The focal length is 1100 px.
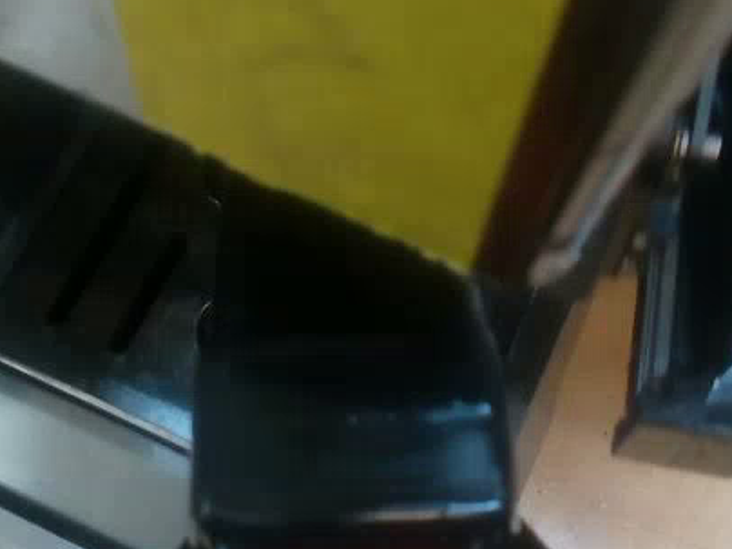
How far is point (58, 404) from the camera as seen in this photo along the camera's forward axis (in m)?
0.242

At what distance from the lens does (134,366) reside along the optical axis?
24.5 centimetres

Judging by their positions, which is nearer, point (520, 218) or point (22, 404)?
point (520, 218)

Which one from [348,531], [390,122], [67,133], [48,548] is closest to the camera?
[390,122]

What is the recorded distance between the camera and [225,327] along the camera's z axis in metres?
0.092

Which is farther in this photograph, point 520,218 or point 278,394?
point 278,394

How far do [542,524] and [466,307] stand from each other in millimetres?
217

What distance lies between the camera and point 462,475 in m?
0.086

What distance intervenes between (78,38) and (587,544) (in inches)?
9.99

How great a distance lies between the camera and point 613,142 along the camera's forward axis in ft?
0.188

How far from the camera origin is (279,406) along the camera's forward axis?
8.7 cm

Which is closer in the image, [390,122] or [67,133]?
[390,122]

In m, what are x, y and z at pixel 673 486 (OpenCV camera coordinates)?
(0.084, 0.058, 0.304)

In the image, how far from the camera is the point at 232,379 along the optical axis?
0.291 feet

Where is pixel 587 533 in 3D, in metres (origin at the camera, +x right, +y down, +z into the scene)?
(0.059, 0.070, 0.297)

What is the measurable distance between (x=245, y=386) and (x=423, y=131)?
3.4 cm

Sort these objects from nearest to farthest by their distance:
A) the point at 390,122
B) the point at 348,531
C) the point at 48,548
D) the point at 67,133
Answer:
the point at 390,122 < the point at 348,531 < the point at 48,548 < the point at 67,133

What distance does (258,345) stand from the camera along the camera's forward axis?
0.090 m

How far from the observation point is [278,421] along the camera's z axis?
8.6 centimetres

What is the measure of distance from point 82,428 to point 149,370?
20 millimetres

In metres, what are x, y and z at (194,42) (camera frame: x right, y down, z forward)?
(-0.010, -0.014, 0.065)
